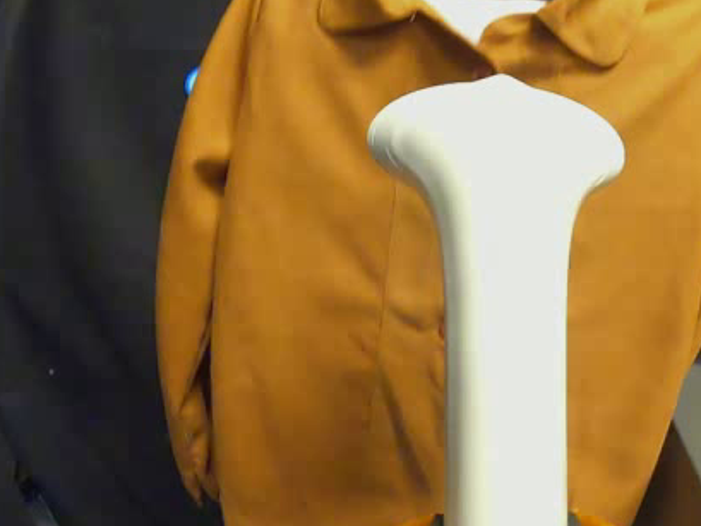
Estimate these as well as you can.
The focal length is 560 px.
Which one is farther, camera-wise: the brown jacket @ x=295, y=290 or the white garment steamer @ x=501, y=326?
The farther one is the brown jacket.
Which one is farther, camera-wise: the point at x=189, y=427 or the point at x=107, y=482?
The farther one is the point at x=107, y=482.
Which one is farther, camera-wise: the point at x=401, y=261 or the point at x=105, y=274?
The farther one is the point at x=105, y=274.
